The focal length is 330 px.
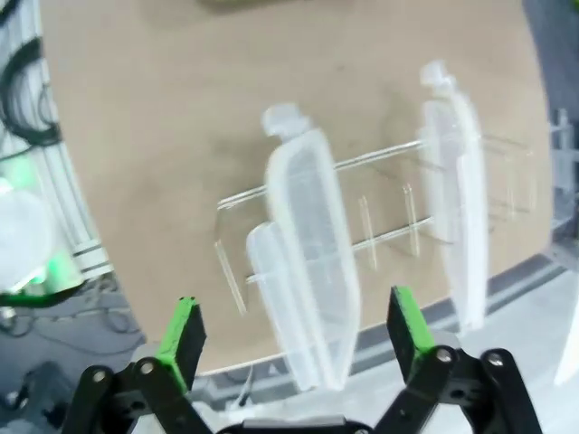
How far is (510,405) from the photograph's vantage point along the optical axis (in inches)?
2.54

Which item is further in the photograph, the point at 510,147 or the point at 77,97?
the point at 510,147

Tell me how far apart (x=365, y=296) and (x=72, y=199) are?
1.440 ft

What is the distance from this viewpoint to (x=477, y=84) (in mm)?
326

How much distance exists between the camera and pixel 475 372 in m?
0.084

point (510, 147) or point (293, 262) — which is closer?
point (293, 262)

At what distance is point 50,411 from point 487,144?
2.067m

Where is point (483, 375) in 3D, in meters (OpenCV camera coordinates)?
(0.058, 0.046, 0.080)

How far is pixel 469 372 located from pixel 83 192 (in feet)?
1.160

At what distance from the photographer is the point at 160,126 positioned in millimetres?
293

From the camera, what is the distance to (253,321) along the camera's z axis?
36.6 centimetres

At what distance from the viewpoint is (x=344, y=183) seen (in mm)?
337

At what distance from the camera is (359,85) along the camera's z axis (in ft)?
1.020

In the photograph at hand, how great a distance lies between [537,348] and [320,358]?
5.538 ft

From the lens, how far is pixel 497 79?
1.073 feet

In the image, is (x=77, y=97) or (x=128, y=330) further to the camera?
(x=128, y=330)

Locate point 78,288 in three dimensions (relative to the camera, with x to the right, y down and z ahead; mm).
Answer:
(-358, 111, 472)

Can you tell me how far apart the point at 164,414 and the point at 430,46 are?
390 millimetres

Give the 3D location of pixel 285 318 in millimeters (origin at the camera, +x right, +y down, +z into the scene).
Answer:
(-2, 55, 185)

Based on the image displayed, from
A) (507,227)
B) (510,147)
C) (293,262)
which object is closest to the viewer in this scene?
(293,262)

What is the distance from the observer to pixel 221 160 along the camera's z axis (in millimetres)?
312

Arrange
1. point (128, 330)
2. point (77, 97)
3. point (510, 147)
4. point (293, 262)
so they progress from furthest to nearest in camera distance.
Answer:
point (128, 330) > point (510, 147) > point (77, 97) > point (293, 262)

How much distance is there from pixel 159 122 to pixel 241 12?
13.4 centimetres
